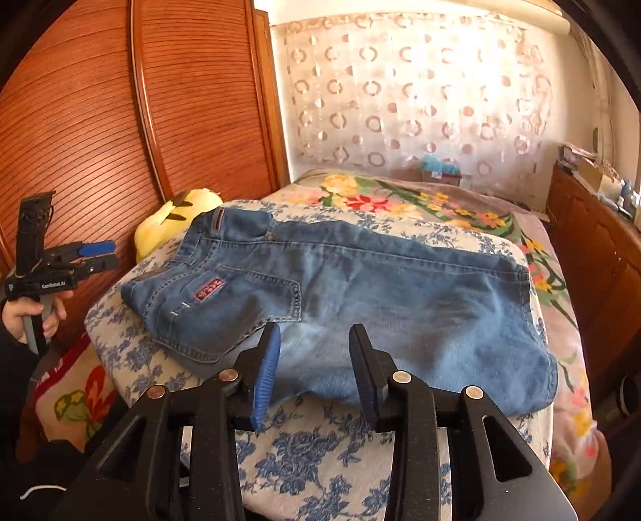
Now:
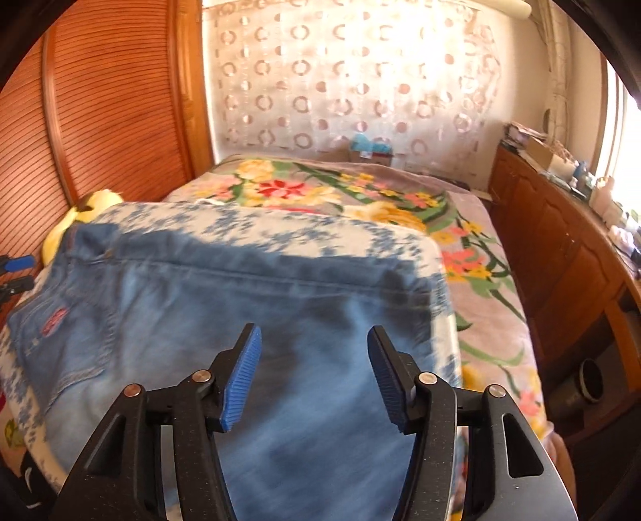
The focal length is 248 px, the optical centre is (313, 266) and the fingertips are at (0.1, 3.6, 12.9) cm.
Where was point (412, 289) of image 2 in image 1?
[517, 271]
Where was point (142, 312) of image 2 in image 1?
[329, 282]
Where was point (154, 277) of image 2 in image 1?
[333, 256]
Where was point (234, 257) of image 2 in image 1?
[403, 244]
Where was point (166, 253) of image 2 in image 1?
[342, 238]
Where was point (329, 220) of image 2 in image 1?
[447, 228]
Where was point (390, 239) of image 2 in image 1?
[490, 244]
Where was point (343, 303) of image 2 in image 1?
[480, 278]
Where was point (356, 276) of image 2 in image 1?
[483, 261]
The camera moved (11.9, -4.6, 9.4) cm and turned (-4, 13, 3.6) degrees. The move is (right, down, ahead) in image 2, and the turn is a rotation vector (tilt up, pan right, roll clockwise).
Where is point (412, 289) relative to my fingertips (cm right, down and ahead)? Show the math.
Same point in image 1: (517, 271)
Lens distortion: large, but it mostly cancels out here
With the camera's turn undone = (517, 271) rotated by (4, -13, -3.6) degrees = (436, 245)
Shift in y = 245 - 289 = -44 px
Pixels from centre = 245 - 266 = -21 px
Depth = (focal length * move down - pixels from centre * move ahead) / shift = (248 * (-4.6) - (-21) * 9.4) / (-44) = (-1140.8 - (-197.4)) / (-44) = -943.4 / (-44) = 21.4 cm
Right of the camera: about 9.2 cm
Down from the camera: about 2.2 cm
From the fingertips = (right, down, depth) - fingertips = (9.2, 2.2, 21.4) - (0.1, 3.6, 12.9) = (9.1, -1.4, 8.5) cm
Would closing now pinch that exact spot? no
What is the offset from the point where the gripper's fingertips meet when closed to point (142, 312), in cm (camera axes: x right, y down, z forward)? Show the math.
Same point in image 1: (329, 282)
Lens distortion: too large to triangulate
Depth by eye: about 19.4 cm
Right of the camera: about -16.5 cm
Down from the camera: about 4.5 cm
From the fingertips = (right, down, depth) - fingertips = (-16.5, 4.5, 19.4) - (0.1, 3.6, 12.9) = (-16.6, 0.9, 6.5) cm
Would closing now pinch that exact spot? no
